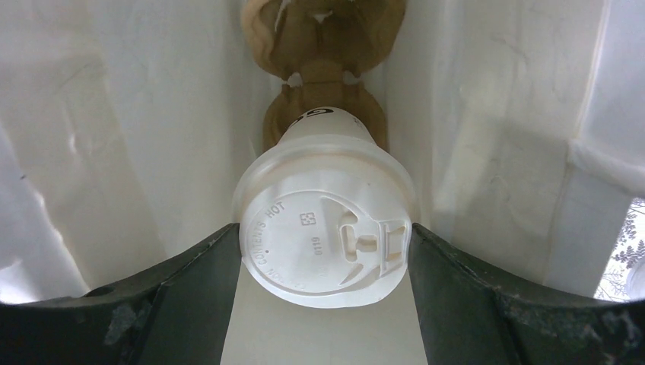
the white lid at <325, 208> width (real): 0.07 m
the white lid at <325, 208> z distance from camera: 0.13 m
